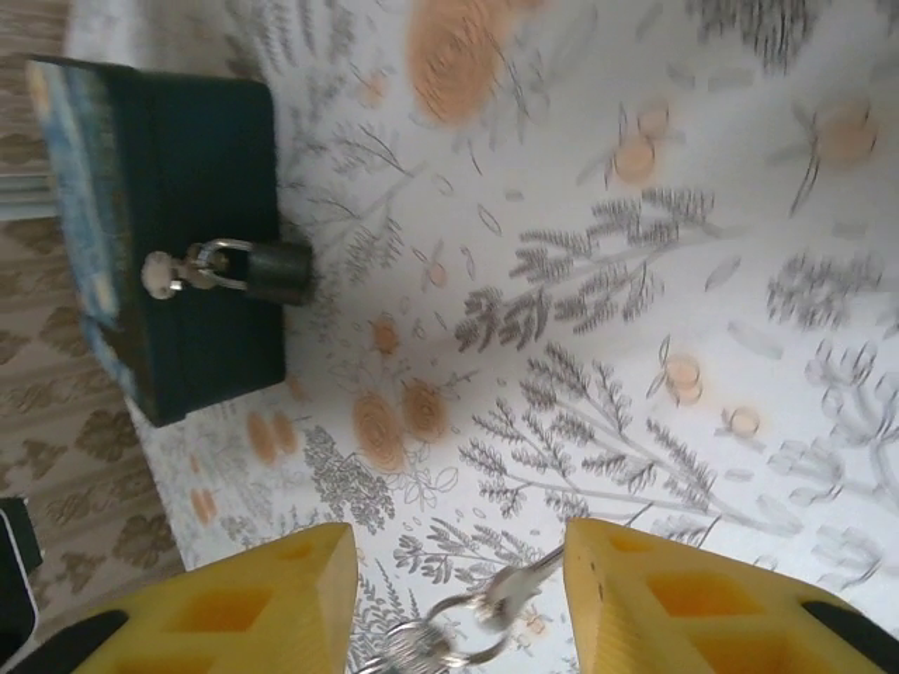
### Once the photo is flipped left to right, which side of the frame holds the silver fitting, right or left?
right

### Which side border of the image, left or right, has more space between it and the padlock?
right

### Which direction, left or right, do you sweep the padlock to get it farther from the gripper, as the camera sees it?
left

